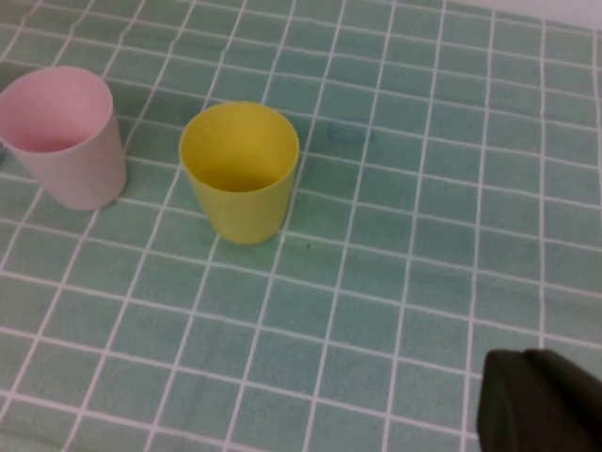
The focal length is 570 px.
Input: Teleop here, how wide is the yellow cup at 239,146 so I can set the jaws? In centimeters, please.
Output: 7.6 cm
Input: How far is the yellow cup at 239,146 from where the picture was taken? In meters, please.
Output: 0.421 m
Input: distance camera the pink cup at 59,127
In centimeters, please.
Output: 43.1 cm
